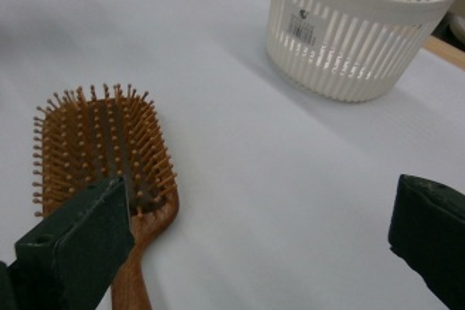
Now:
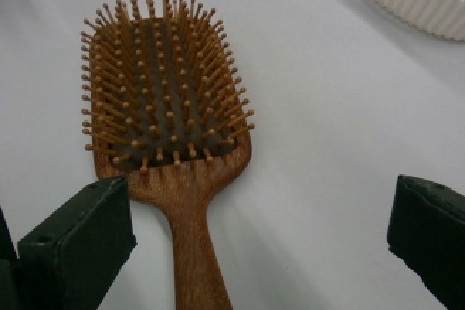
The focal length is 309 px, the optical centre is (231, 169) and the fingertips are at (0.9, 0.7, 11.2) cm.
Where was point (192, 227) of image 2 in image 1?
[127, 273]
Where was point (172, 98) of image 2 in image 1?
[108, 169]
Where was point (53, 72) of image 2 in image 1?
[7, 153]
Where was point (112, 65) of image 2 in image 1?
[59, 144]
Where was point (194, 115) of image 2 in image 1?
[129, 180]
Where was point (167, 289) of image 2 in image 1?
out of view
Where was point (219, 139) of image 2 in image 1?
[149, 198]
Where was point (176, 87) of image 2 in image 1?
[113, 159]
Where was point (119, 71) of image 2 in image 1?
[65, 149]
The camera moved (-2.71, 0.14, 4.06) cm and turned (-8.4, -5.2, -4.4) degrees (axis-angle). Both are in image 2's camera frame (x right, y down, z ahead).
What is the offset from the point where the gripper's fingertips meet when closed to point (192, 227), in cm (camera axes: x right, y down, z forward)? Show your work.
Match in image 1: (127, 273)
Lens distortion: small
Without the rotation = (127, 273) rotated by (8.4, 5.2, 4.4) degrees = (155, 216)
Shift in x = 155 - 192 = -37 px
Pixels from centre = 155 - 231 = -76 px
Depth = (focal length * move right - pixels from centre * move ahead) / shift = (309 * (-2.71) - (-76) * 4.06) / (-37) = (-837.39 - (-308.56)) / (-37) = -528.83 / (-37) = 14.3 cm
Right of the camera = (x - centre x) * depth / focal length = (192 - 231) * 14.3 / 309 = -1.8 cm
Down from the camera = (y - centre y) * depth / focal length = (227 - 169) * 14.3 / 309 = 2.7 cm
From the fingertips = (right, down, depth) - fingertips = (-1.8, 2.7, 14.3) - (0.9, 0.7, 11.2) = (-2.7, 2.0, 3.1) cm
Would closing now pinch that exact spot? no
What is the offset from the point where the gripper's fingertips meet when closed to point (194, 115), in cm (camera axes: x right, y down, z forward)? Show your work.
Match in image 1: (129, 180)
Lens distortion: small
Without the rotation = (129, 180) rotated by (8.4, 5.2, 4.4) degrees = (160, 128)
Shift in x = 160 - 194 = -34 px
Pixels from centre = 160 - 231 = -71 px
Depth = (focal length * move right - pixels from centre * move ahead) / shift = (309 * (-2.71) - (-71) * 4.06) / (-34) = (-837.39 - (-288.26)) / (-34) = -549.13 / (-34) = 16.2 cm
Right of the camera = (x - centre x) * depth / focal length = (194 - 231) * 16.2 / 309 = -1.9 cm
Down from the camera = (y - centre y) * depth / focal length = (115 - 169) * 16.2 / 309 = -2.8 cm
From the fingertips = (right, down, depth) - fingertips = (-1.9, -2.8, 16.2) - (0.9, 0.7, 11.2) = (-2.8, -3.5, 5.0) cm
Would closing now pinch that exact spot? no
